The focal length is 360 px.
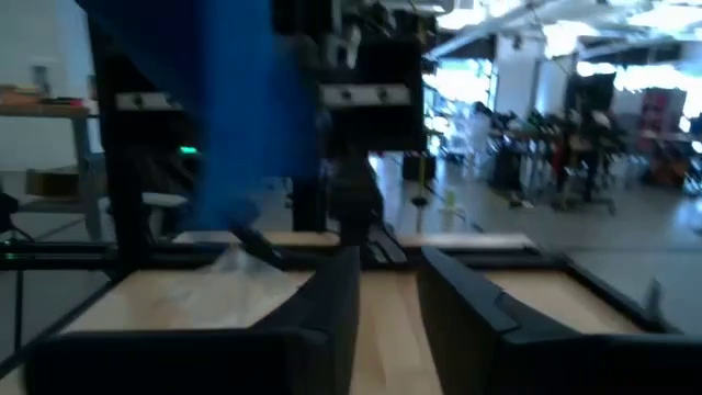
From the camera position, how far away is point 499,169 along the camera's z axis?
4774 mm

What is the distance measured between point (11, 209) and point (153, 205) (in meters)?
0.98

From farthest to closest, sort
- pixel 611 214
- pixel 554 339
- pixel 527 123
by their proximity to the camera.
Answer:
pixel 527 123 > pixel 611 214 > pixel 554 339

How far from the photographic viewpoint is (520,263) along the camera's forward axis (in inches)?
24.18

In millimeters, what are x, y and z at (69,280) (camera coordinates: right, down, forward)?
(-437, 125, 539)

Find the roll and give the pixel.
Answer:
[236, 110]

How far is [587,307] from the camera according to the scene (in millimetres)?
503

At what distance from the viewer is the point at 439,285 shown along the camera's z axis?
83 millimetres

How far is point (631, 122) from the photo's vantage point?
486.5 cm

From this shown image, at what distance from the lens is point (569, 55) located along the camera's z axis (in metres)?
4.88

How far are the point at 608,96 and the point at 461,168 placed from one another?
6.045 feet

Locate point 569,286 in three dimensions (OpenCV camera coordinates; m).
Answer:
(0.343, 0.140, 0.559)

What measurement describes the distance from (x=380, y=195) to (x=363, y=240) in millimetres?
83

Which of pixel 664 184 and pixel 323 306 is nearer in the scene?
pixel 323 306

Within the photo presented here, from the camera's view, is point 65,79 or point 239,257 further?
point 65,79

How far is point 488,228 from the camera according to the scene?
333.0 centimetres

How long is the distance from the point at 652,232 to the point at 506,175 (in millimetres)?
1739

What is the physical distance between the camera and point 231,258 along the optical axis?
55.9 cm
